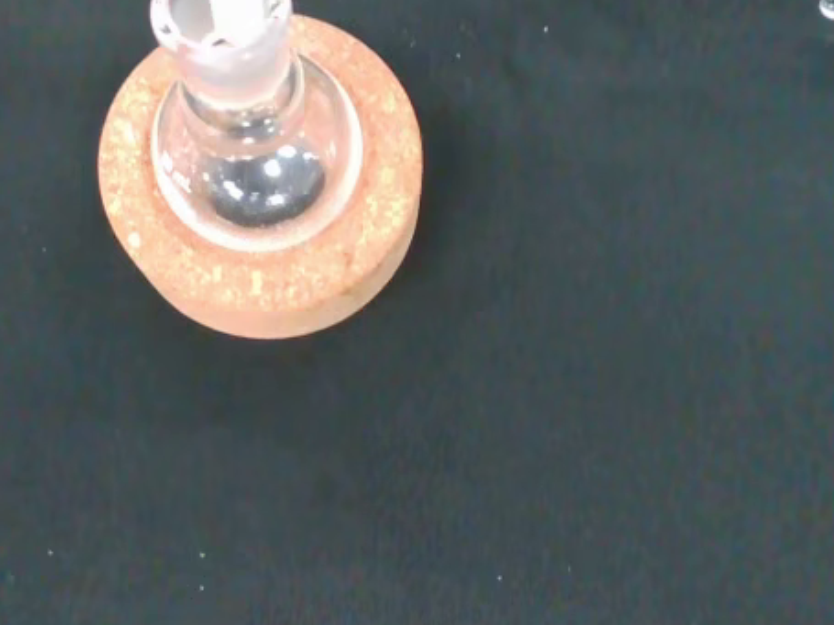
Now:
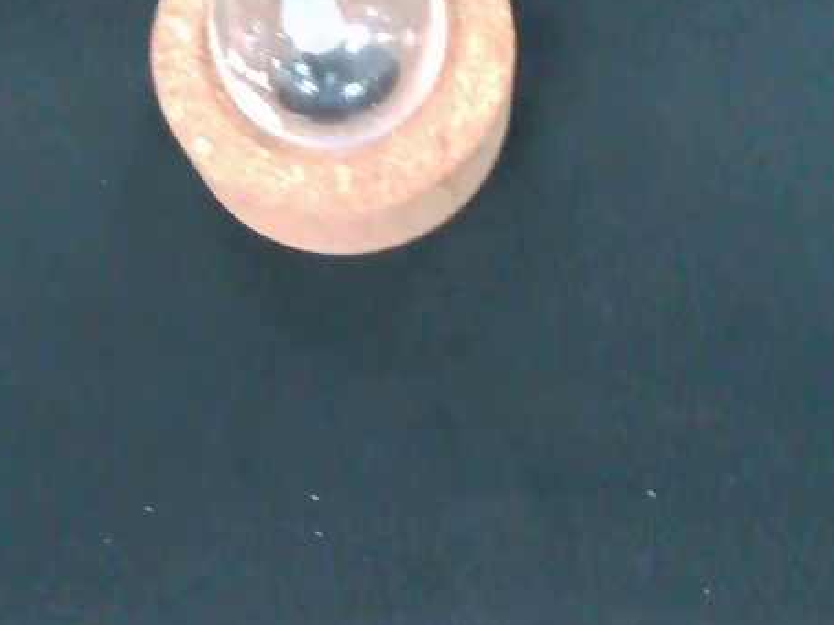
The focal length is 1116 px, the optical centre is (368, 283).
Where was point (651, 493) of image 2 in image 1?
[499, 577]
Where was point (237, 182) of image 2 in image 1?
[161, 275]
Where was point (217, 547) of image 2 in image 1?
[111, 591]
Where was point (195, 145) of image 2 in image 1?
[128, 238]
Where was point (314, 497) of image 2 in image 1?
[201, 554]
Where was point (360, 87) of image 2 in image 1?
[281, 200]
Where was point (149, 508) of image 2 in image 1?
[51, 552]
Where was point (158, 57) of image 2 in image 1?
[104, 156]
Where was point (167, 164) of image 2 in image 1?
[105, 238]
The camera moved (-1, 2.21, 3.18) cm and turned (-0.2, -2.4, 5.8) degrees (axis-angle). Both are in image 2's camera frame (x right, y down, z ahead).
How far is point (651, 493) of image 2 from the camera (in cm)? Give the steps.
In image 1: (499, 577)
Lens distortion: small
Without the rotation = (499, 577) rotated by (0.2, 2.4, -5.8) degrees = (576, 558)
Shift in x = 576 - 651 = -75 px
Pixels from centre = 576 - 368 = 208 px
Depth = (focal length * move right - pixels from centre * move ahead) / shift = (1116 * (-1) - 208 * 3.18) / (-75) = (-1116 - 661.44) / (-75) = -1777.44 / (-75) = 23.7 cm
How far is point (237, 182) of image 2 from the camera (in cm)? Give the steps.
In image 1: (161, 275)
Lens distortion: small
Without the rotation = (161, 275) rotated by (0.2, 2.4, -5.8) degrees = (209, 290)
Shift in y = 290 - 182 = 108 px
Pixels from centre = 290 - 283 = 7 px
Depth = (focal length * move down - pixels from centre * move ahead) / shift = (1116 * 2.21 - 7 * 3.18) / 108 = (2466.36 - 22.26) / 108 = 2444.1 / 108 = 22.6 cm
